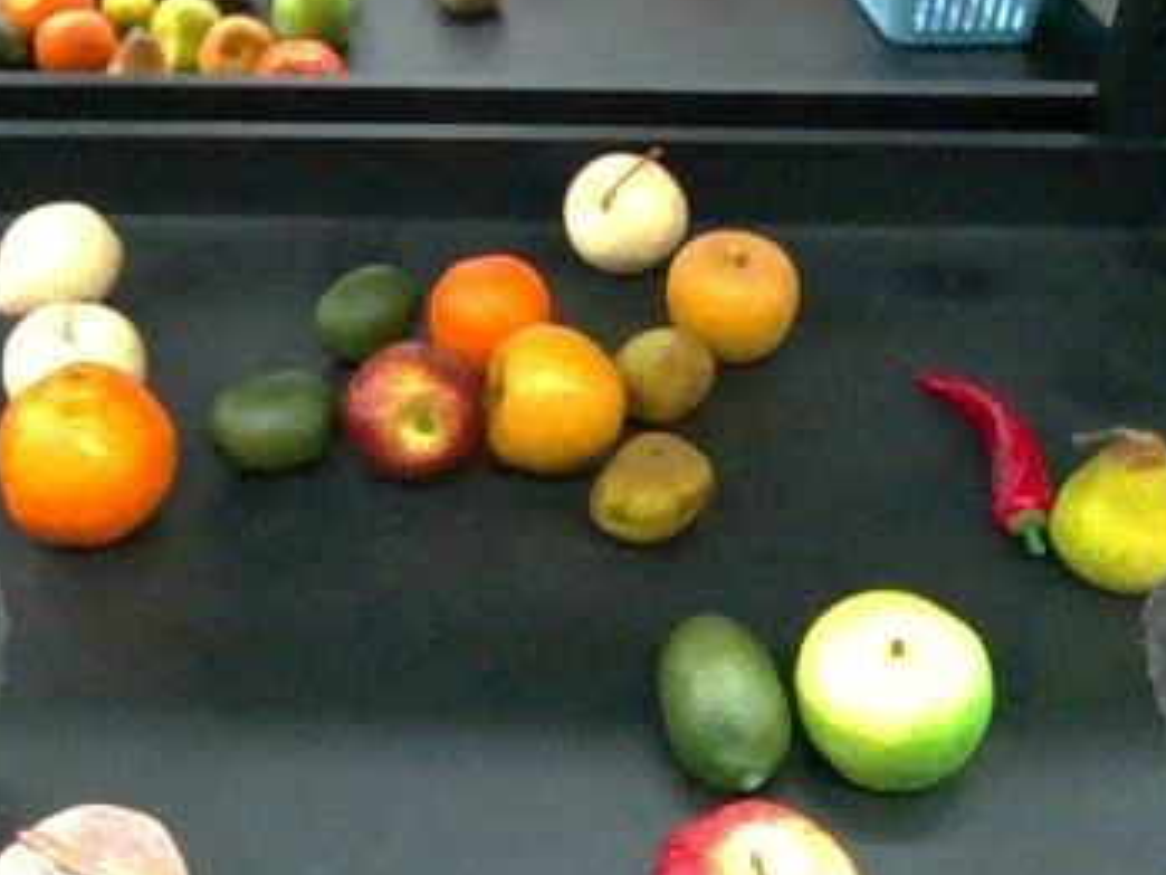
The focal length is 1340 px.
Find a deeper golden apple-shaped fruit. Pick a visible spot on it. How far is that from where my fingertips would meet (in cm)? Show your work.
Where the fingertips would meet: pixel (561, 610), depth ≈ 10.0 cm
Deeper golden apple-shaped fruit: pixel (732, 293), depth ≈ 87.2 cm
Forward = object depth - fingertip depth = 87.2 - 10.0 = 77.2 cm
Right of the fingertips ≈ 17.2 cm
Down from the fingertips ≈ -3.4 cm
Distance = √(forward² + right² + down²) = √(77.2² + 17.2² + (-3.4)²) = 79.2 cm
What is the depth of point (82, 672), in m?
0.661
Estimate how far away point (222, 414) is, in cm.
79.3
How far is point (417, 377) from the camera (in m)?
0.775
